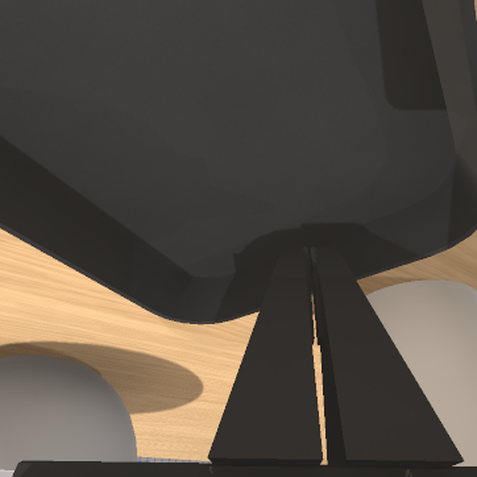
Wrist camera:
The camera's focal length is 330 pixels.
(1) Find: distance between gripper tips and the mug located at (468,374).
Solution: 3.5 inches
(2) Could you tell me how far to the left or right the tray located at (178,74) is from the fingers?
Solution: left by 1.5 inches
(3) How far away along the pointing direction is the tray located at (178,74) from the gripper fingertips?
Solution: 0.6 inches
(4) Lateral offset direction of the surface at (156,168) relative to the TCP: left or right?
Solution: left
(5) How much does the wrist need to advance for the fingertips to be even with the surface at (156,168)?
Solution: 0.6 inches
